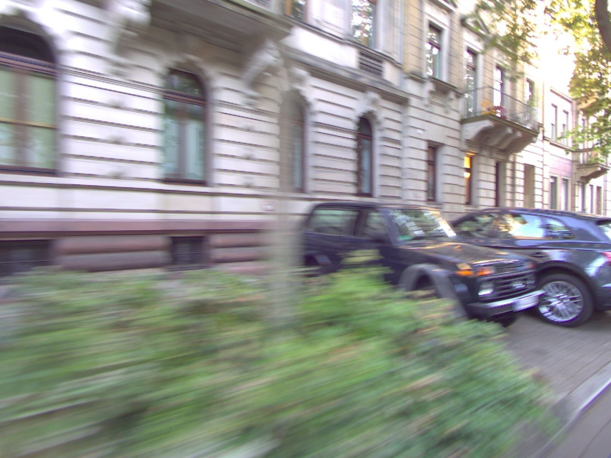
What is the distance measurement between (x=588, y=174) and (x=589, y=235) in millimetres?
20923

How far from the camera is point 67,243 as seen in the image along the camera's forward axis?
6.54 m

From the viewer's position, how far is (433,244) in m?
4.77

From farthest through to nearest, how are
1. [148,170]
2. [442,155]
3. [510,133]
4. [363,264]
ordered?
[510,133] > [442,155] > [148,170] > [363,264]

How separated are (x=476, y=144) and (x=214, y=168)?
34.3 feet

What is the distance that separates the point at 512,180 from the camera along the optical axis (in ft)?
53.7

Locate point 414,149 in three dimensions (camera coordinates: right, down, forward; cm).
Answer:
(334, -233, 1197)

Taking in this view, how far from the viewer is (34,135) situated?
676 cm

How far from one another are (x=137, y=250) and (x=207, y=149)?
8.07 feet

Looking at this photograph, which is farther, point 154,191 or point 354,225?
point 154,191

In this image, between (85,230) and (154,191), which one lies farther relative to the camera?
(154,191)

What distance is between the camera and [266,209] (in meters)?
8.89

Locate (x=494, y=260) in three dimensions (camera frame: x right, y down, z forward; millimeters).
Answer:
(2113, 334, 4368)

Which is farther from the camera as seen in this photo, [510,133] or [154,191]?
[510,133]

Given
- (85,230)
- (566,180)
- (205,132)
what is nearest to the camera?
(85,230)

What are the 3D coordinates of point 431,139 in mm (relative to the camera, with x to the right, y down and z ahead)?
(4067, -2785, 12704)

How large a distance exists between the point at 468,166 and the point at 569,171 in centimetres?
984

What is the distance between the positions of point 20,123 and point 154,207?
90.3 inches

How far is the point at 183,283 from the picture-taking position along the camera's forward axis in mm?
5008

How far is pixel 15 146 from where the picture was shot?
650 centimetres

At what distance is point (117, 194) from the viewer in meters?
7.02

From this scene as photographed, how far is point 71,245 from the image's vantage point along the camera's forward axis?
21.5 feet

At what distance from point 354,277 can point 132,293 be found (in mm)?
3500
